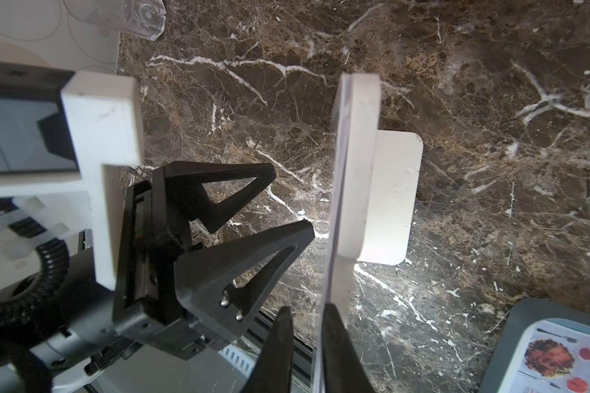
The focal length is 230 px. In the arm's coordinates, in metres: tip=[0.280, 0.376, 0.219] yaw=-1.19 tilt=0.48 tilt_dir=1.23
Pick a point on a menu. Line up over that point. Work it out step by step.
Menu: at (569, 361)
Where the gripper would land: (369, 205)
Error right in the image ≈ 0.203 m
Error up in the image ≈ -0.134 m
Image right, in the arm's axes = (cos(yaw), sin(yaw)) = (cos(-1.19), sin(-1.19)) = (0.372, -0.928)
Image up, in the arm's axes = (-sin(yaw), cos(yaw)) = (0.928, 0.372)
Move = error right * image right + error up * image up = 0.203 * (0.372, -0.928) + (-0.134) * (0.928, 0.372) = (-0.049, -0.238) m
New position = tip + move = (0.280, 0.376) + (-0.049, -0.238) = (0.231, 0.138) m
Distance to move = sqrt((-0.049)^2 + (-0.238)^2) = 0.243 m
Lined up already (within 0.02 m)? 0.243 >= 0.02, so no
